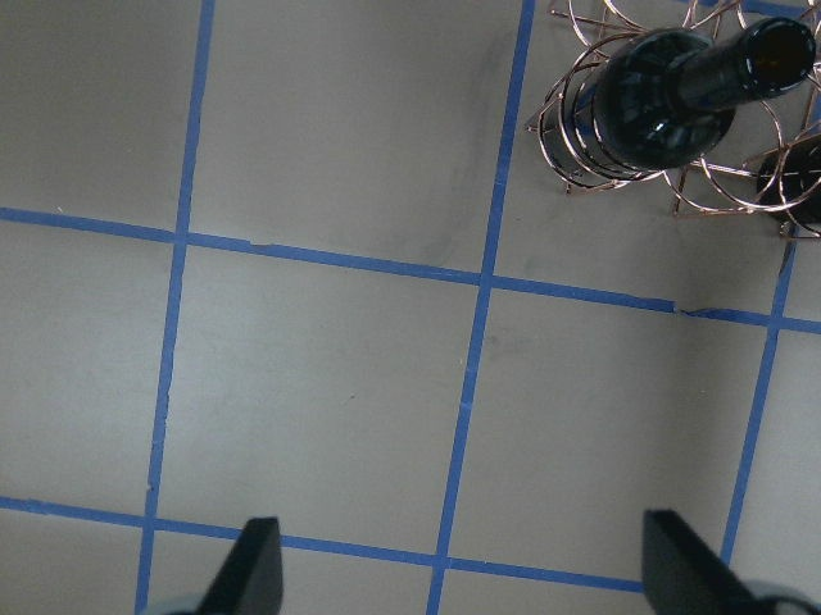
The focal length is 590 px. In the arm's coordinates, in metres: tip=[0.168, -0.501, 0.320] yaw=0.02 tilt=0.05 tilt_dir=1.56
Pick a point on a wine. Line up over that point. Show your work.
Wine: pixel (657, 105)
Spot straight below the gripper: (429, 362)
Gap right in the image: about 0.111 m
Gap up in the image: about 0.150 m
Image right, in the arm's axes = (cos(yaw), sin(yaw)) = (cos(0.02), sin(0.02)) = (1.000, 0.020)
Image up, in the arm's axes = (-sin(yaw), cos(yaw)) = (-0.020, 1.000)
Move = gap right * image right + gap up * image up = 0.111 * (1.000, 0.020) + 0.150 * (-0.020, 1.000) = (0.108, 0.152) m
Target = tip + move = (0.168, -0.501) + (0.108, 0.152) = (0.276, -0.349) m
Length of the move = sqrt(0.108^2 + 0.152^2) = 0.186 m
Lined up already (within 0.02 m)? 0.186 >= 0.02, so no
